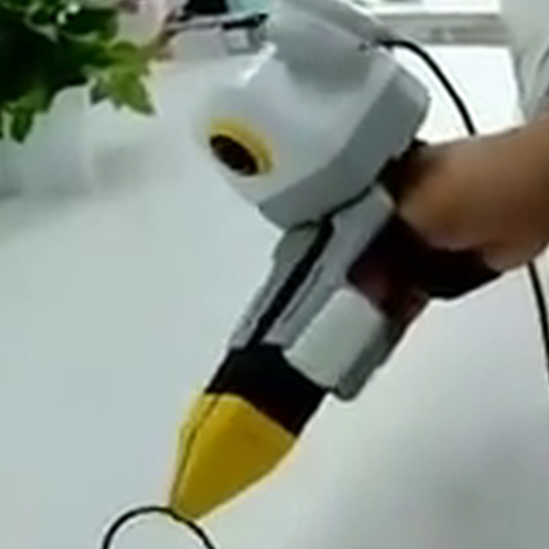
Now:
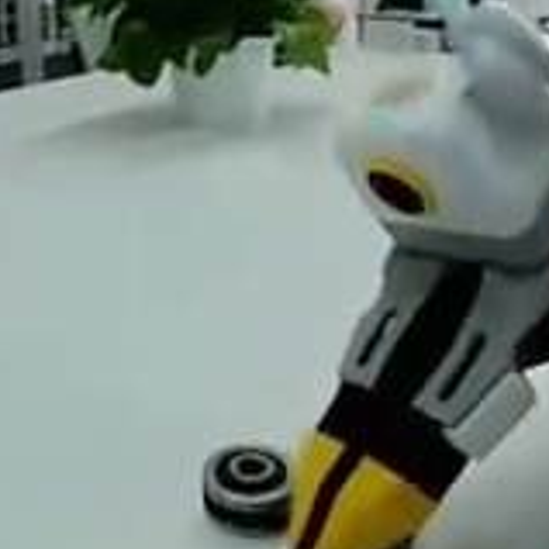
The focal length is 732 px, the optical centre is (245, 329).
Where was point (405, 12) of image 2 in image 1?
[211, 17]
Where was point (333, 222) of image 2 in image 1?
[194, 280]
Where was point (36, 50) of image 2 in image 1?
out of view
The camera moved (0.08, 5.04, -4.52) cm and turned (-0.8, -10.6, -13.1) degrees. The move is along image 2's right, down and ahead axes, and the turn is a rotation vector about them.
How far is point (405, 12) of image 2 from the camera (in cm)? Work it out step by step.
Match in image 1: (211, 17)
Lens distortion: too large to triangulate
Depth ≈ 210.6 cm
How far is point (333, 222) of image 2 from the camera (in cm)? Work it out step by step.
Match in image 1: (194, 280)
Lens distortion: small
Corrected for the turn = (194, 280) rotated by (0.8, 10.6, 13.1) degrees = (342, 275)
Shift in y = 275 − 222 = 53 px
Pixels from centre = 275 − 329 = -54 px
Depth = (focal length × move down − pixels from centre × move ahead) ÷ shift = (732 × 5.04 − (-54) × (-4.52)) ÷ 53 = (3689.28 − 244.08) ÷ 53 = 3445.2 ÷ 53 = 65.0 cm
